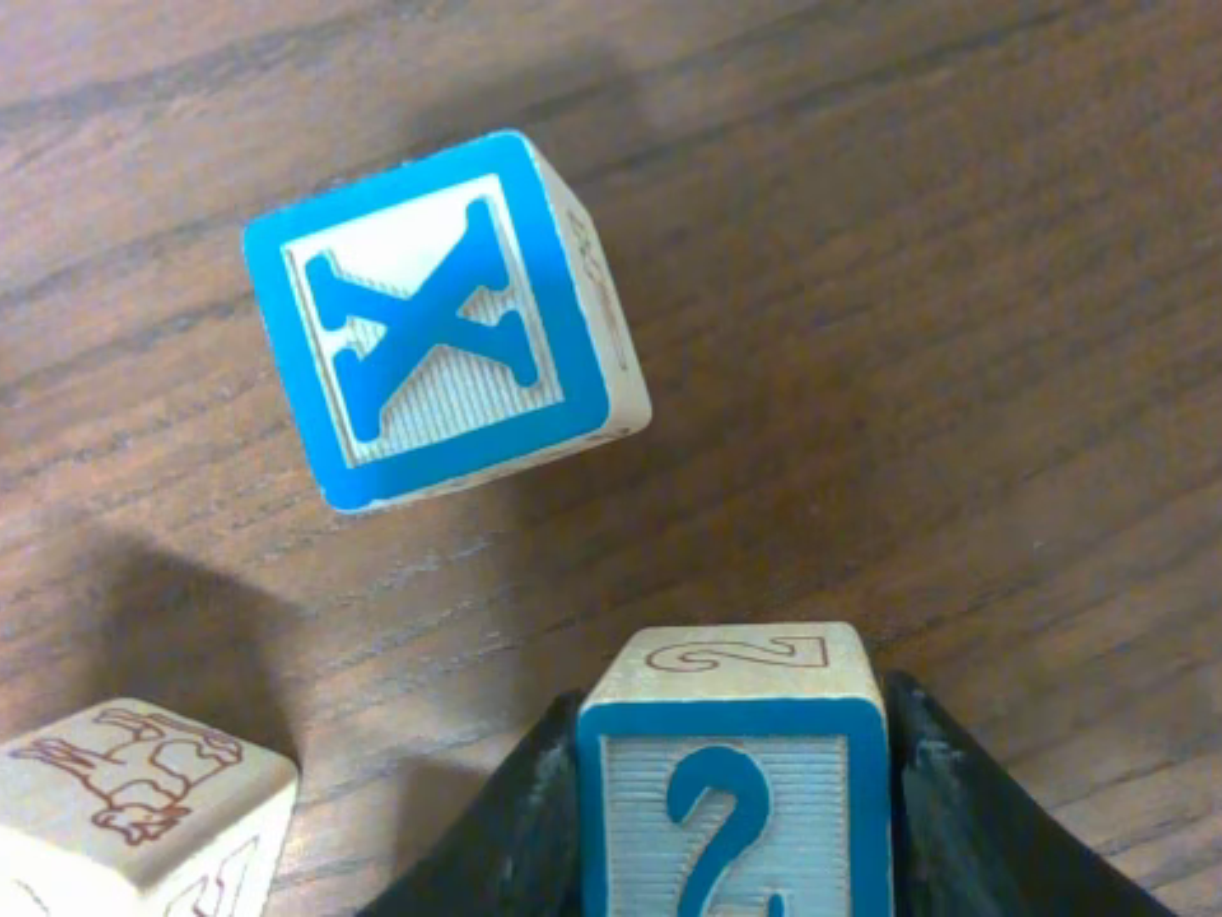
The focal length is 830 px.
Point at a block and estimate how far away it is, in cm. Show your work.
Position in the image: (431, 271)
Edge pixels: (395, 170), (495, 477)
Span in pixels = √((495 − 395)² + (477 − 170)²) = 323 px
Physical span ≈ 3.1 cm
Distance from the camera = focal length × physical span ÷ span in pixels = 830 × 3.1 ÷ 323 = 8.0 cm
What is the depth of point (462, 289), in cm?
7.9
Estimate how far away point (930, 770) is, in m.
0.07
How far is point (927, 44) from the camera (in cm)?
10.7
